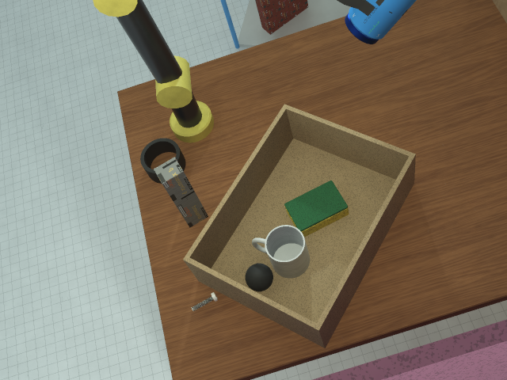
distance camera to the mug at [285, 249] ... 1.39 metres
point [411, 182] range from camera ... 1.38 metres
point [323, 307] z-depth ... 1.32 metres
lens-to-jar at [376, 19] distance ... 1.28 metres
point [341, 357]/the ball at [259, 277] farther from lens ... point [341, 357]
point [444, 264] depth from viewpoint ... 1.32 metres
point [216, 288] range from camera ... 1.36 metres
